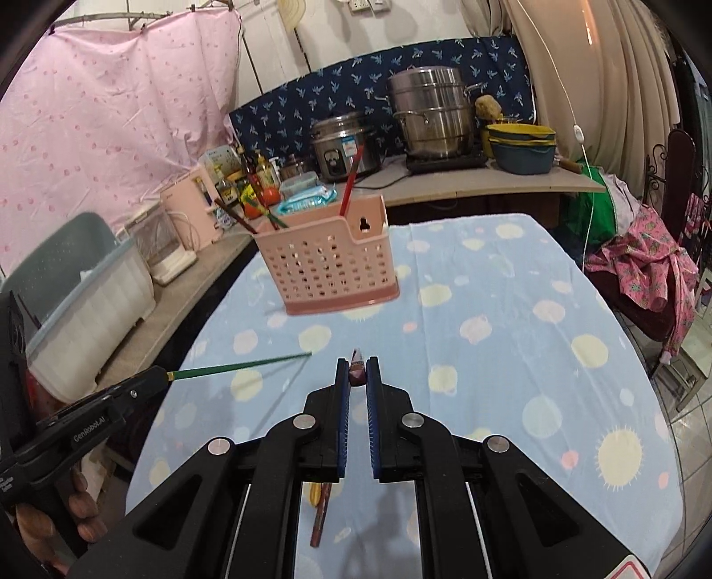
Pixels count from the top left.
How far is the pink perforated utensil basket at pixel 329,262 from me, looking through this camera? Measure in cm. About 37.8 cm.
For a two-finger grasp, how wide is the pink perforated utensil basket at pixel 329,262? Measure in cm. About 17.9 cm.
